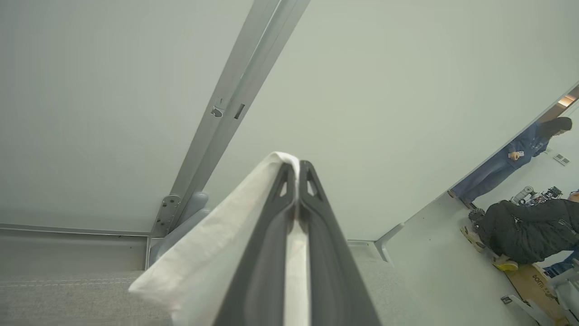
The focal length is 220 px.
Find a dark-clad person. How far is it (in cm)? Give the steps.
Location: (524, 231)
Endpoints: (519, 206), (526, 263)
Size in the image = sqrt((526 - 519)^2 + (263 - 206)^2) = 57 px
Actual size: about 53.0 cm
Depth = focal length * actual size / size in the image = 220 * 53.0 / 57 = 204.6 cm
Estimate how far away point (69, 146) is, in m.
0.365
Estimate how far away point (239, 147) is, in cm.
48.7
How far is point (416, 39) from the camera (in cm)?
43.8
